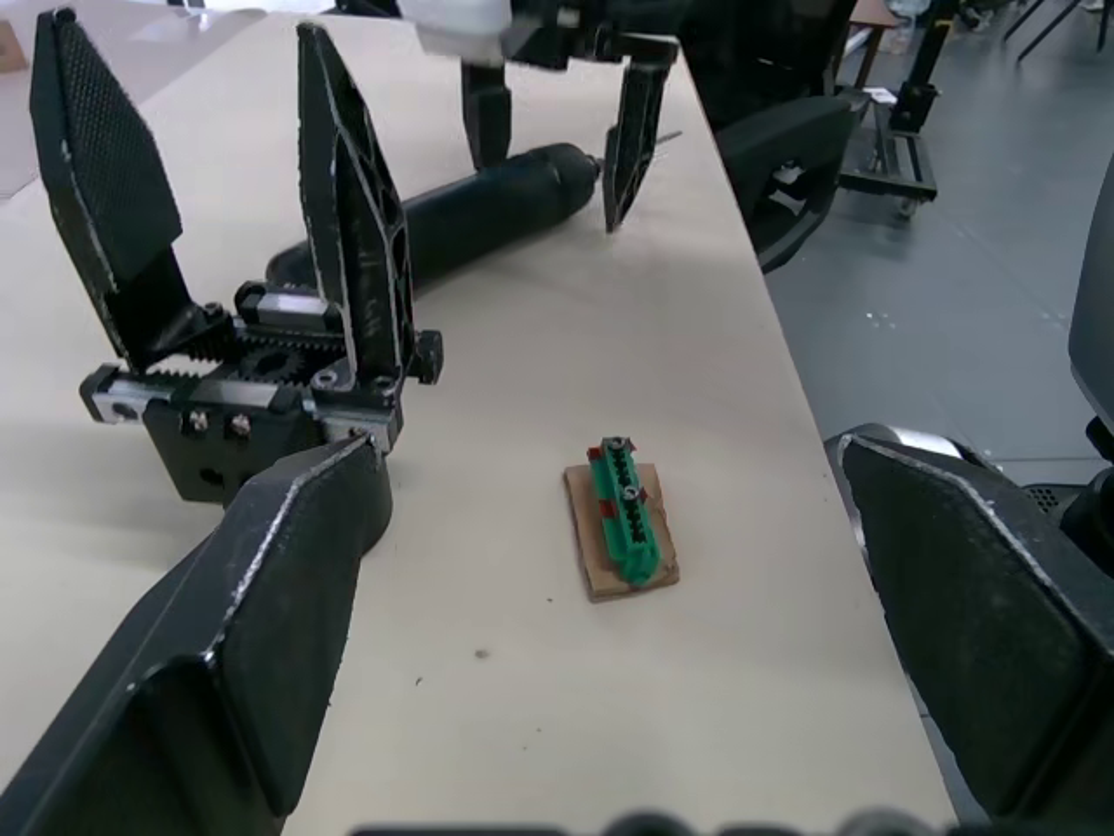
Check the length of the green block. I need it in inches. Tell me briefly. It's 1.9 in long.
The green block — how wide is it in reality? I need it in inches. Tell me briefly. That'd be about 0.5 in.
